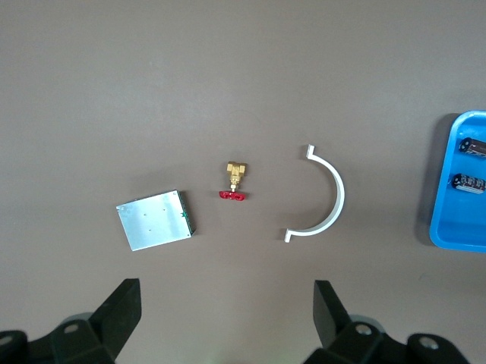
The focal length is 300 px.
the white curved plastic clip at pixel (332,216) left/right of gripper - right
fingertip approach distance the white curved plastic clip at pixel (332,216) - 41.0 centimeters
